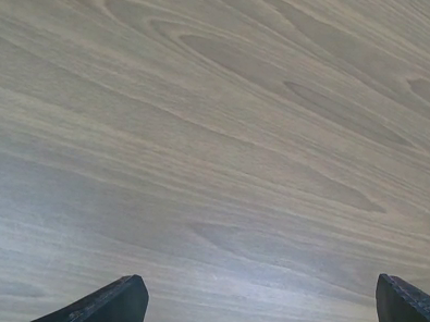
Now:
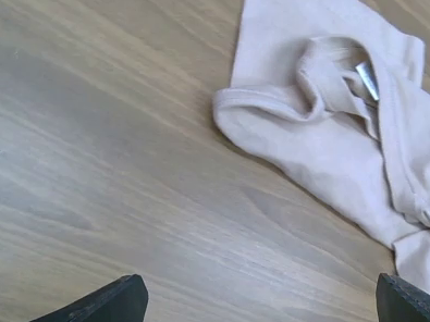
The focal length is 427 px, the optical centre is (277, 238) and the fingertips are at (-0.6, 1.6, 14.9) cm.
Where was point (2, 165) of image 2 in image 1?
out of view
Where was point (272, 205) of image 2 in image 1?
[222, 234]
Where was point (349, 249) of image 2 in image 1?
[310, 261]
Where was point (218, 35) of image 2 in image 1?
[135, 85]
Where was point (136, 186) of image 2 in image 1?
[81, 245]
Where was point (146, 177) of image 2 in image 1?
[90, 235]
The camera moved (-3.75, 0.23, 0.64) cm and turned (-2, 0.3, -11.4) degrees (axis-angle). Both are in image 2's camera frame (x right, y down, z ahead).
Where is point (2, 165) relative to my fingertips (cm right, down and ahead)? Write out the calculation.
Match in image 1: out of view, so can't triangulate
Depth by eye ~ 23.3 cm
Right of the camera ~ -15.2 cm
Down from the camera ~ -4.0 cm
Offset = (right, down, depth) - fingertips = (-15.2, -4.0, 23.3) - (-0.6, 1.6, 14.9) = (-14.6, -5.6, 8.4) cm
Between the fingers? no
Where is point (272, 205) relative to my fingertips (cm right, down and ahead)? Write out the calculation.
Match in image 1: (222, 234)
Lens distortion: small
Corrected for the turn = (222, 234) rotated by (2, -0.3, 11.4) degrees = (223, 208)
Shift in x = 223 - 272 = -49 px
Pixels from centre = 223 - 277 = -54 px
Depth = (focal length * move right - pixels from centre * move ahead) / shift = (427 * (-3.75) - (-54) * 0.64) / (-49) = (-1601.25 - (-34.56)) / (-49) = -1566.69 / (-49) = 32.0 cm
Right of the camera = (x - centre x) * depth / focal length = (272 - 277) * 32.0 / 427 = -0.4 cm
Down from the camera = (y - centre y) * depth / focal length = (205 - 238) * 32.0 / 427 = -2.5 cm
Offset = (right, down, depth) - fingertips = (-0.4, -2.5, 32.0) - (-0.6, 1.6, 14.9) = (0.2, -4.1, 17.1) cm
Between the fingers? no
